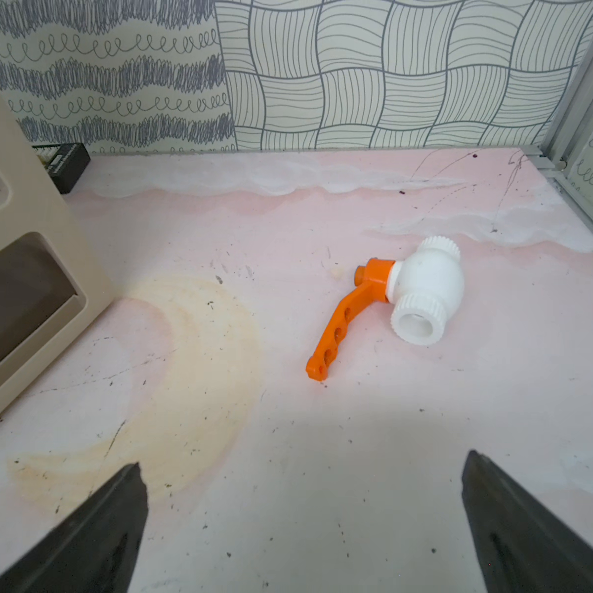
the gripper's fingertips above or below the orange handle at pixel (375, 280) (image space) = below
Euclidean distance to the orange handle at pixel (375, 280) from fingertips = 0.144 m
